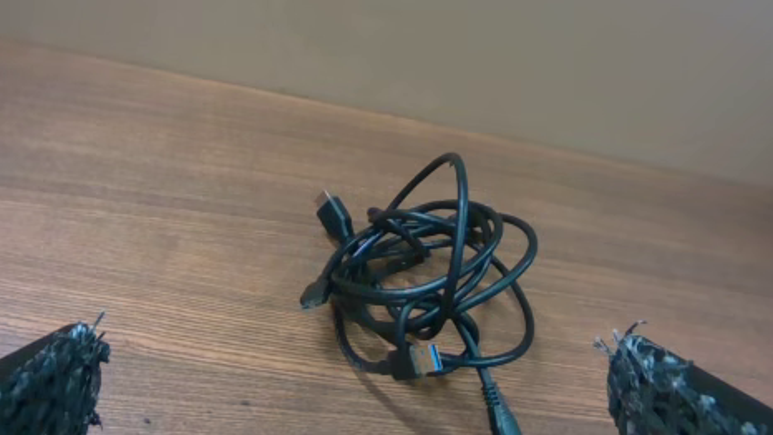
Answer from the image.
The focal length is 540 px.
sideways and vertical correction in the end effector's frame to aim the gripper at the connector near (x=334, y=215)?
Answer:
2.1cm to the left, then 13.3cm down
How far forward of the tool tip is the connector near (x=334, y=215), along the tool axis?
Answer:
26.9cm
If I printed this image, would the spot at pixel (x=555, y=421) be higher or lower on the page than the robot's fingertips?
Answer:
lower
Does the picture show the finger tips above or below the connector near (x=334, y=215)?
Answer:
below
